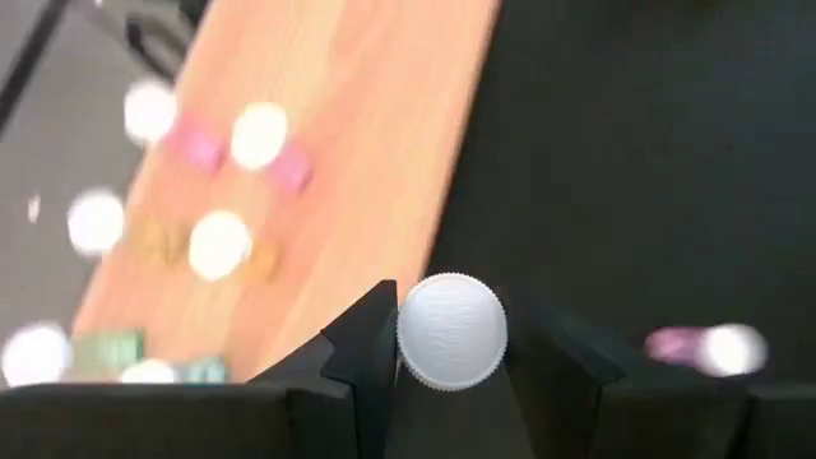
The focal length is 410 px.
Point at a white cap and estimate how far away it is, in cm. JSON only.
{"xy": [451, 333], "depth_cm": 9.7}
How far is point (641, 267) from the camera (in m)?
0.30
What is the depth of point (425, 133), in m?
0.27
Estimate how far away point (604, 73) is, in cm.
33.5
